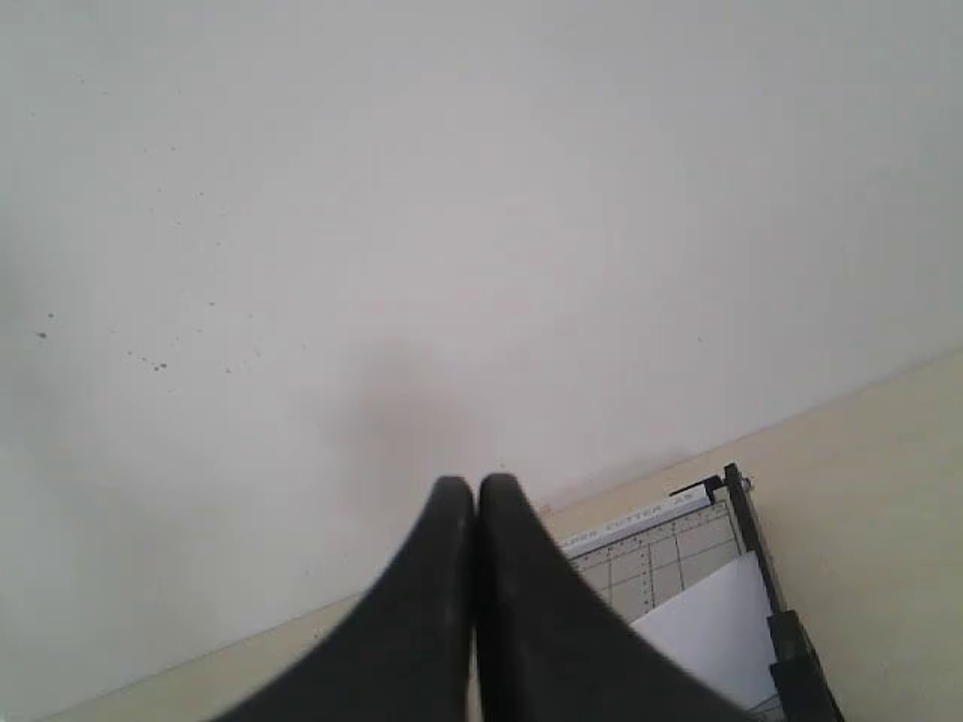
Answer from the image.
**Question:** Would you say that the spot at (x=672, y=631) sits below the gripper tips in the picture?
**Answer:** yes

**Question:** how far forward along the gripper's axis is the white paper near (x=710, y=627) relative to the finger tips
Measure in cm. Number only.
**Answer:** 23.5

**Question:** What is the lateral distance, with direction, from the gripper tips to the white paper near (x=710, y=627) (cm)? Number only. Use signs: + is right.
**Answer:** 13.5

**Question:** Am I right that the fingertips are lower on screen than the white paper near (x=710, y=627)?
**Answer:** no

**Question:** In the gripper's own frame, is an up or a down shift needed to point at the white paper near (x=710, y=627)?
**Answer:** down

